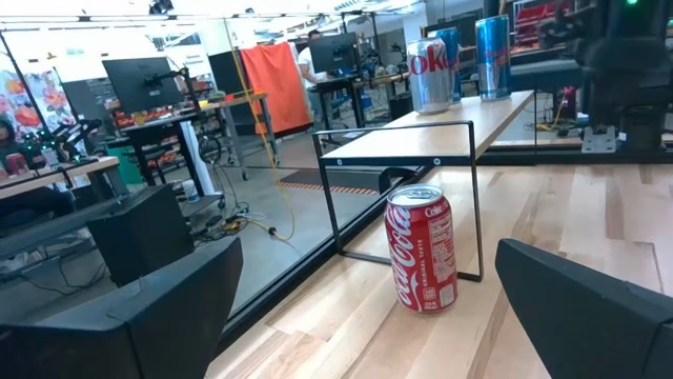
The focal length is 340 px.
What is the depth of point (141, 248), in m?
2.102
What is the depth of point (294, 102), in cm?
508.5
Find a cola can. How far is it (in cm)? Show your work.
Position in the image: (423, 247)
Edge pixels: (414, 184), (428, 313)
Size in pixels = sqrt((428 - 414)**2 + (313 - 184)**2) = 130 px
True size ~ 13.0 cm
Depth = focal length * true size / size in pixels = 340 * 13.0 / 130 = 34.0 cm
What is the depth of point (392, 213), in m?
0.324
